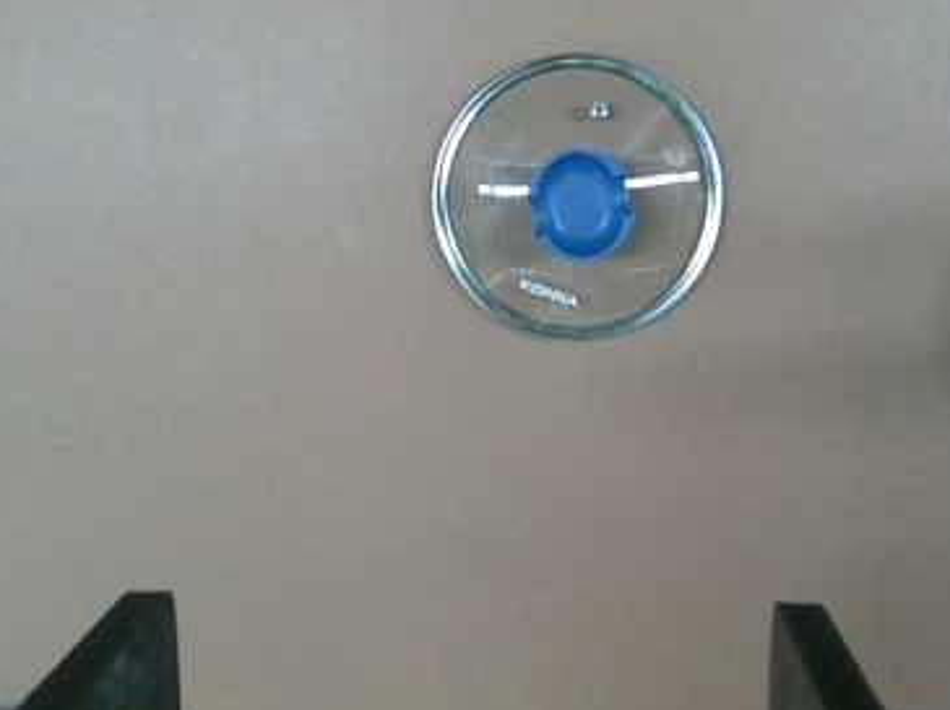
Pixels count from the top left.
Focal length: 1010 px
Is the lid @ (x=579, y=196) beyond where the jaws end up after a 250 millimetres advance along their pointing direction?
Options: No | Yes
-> Yes
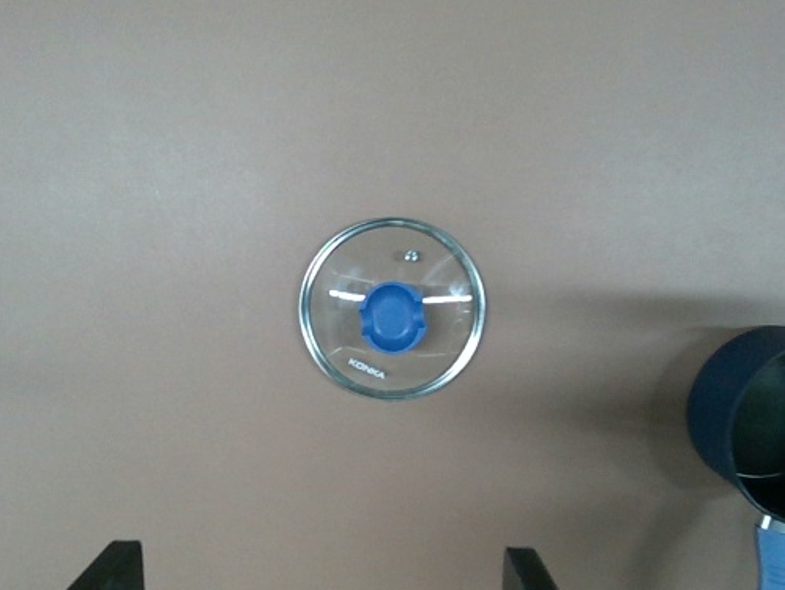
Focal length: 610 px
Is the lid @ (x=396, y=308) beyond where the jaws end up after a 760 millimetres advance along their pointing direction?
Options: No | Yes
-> No
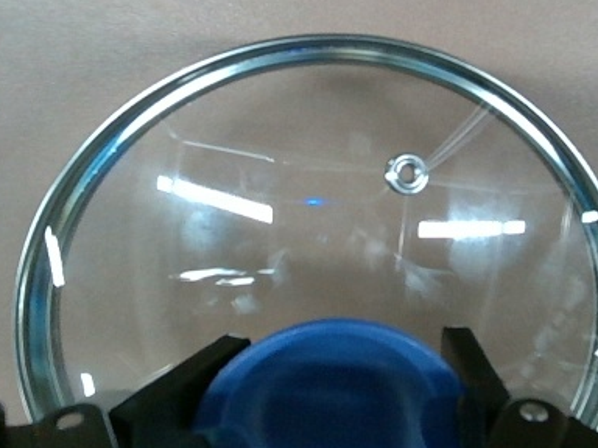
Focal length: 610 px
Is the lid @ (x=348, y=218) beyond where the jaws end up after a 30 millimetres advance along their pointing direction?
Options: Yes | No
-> Yes
